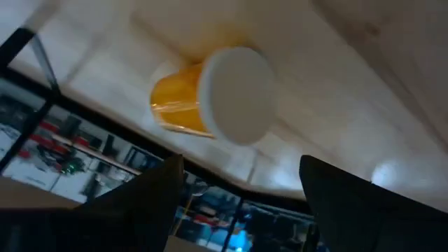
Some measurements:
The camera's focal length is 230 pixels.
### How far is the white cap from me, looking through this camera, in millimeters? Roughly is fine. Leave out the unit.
108

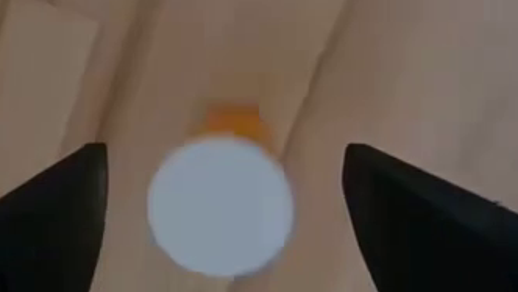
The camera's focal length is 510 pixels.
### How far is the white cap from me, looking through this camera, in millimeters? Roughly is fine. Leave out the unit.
154

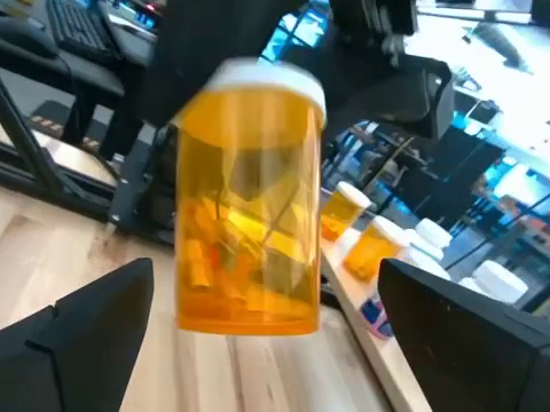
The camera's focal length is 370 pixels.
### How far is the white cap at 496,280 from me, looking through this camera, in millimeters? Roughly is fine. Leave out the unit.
381

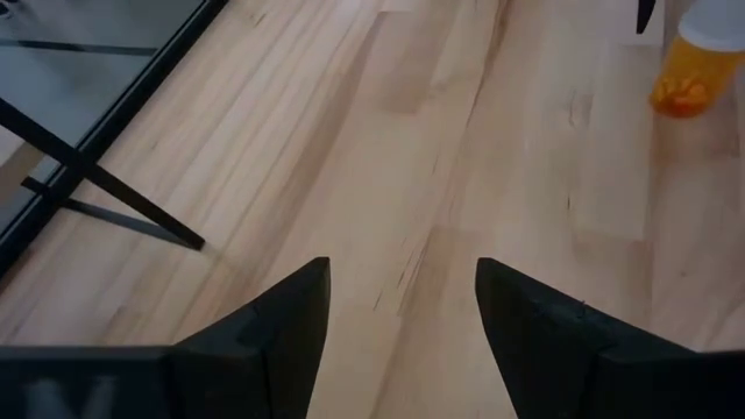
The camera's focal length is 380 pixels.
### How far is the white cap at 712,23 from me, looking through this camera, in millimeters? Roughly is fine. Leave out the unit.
233

